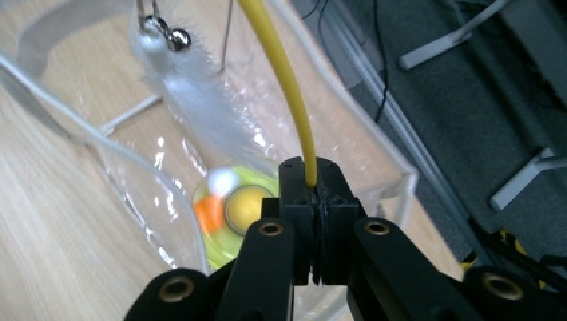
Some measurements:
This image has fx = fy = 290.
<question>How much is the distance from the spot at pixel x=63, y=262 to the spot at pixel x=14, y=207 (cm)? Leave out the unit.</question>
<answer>7.7</answer>
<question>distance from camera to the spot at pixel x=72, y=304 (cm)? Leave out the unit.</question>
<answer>30.2</answer>
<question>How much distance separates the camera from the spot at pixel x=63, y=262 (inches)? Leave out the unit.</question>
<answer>12.1</answer>
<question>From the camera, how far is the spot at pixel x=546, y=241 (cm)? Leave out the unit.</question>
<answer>139.9</answer>
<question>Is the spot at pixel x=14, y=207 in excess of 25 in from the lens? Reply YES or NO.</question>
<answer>NO</answer>
